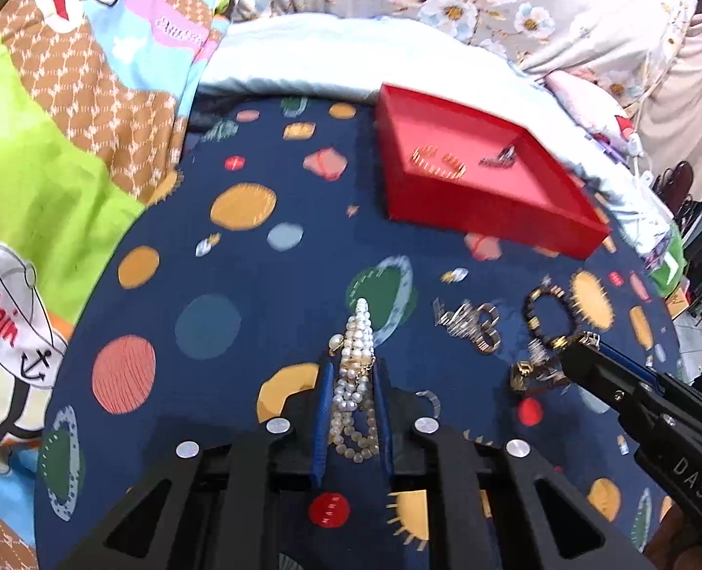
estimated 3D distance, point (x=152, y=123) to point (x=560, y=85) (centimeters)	126.7
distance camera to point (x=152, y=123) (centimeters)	25.9
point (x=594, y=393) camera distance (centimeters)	9.7
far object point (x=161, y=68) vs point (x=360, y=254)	point (x=161, y=68)
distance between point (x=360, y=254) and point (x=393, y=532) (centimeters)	17.6
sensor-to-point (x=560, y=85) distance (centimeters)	73.5
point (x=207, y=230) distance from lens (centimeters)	20.2
